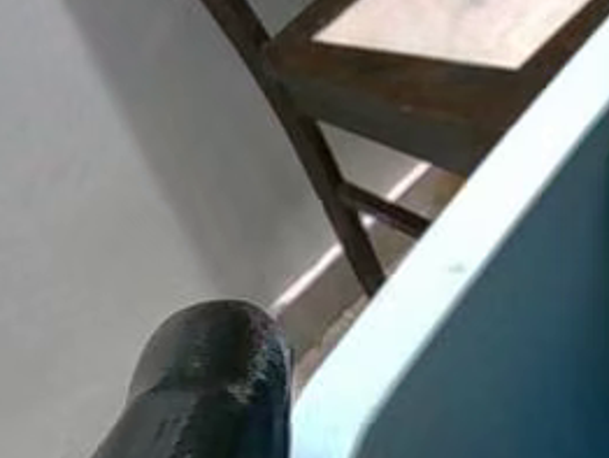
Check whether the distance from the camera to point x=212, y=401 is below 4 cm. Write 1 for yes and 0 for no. 0
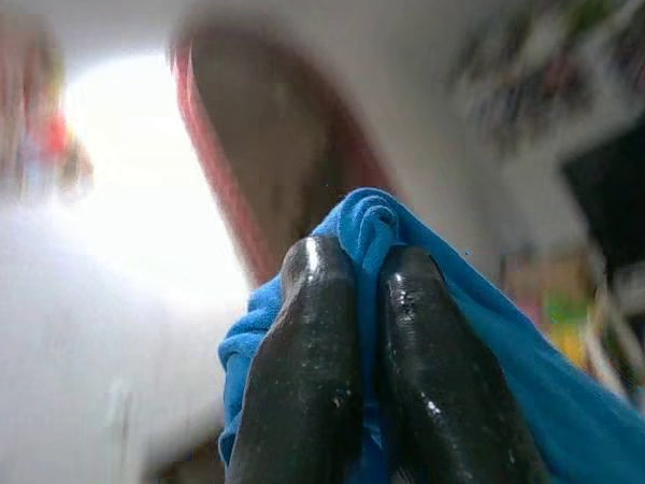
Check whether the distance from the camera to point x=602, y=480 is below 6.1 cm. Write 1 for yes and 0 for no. 0
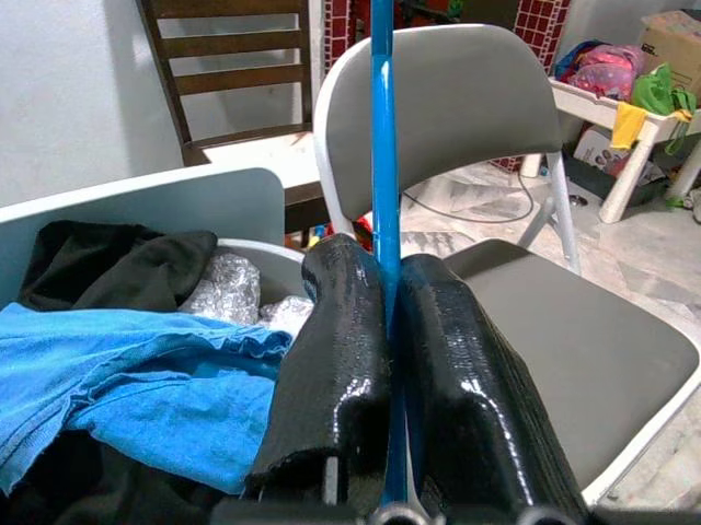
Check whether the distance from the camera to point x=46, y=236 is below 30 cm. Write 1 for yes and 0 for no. 0
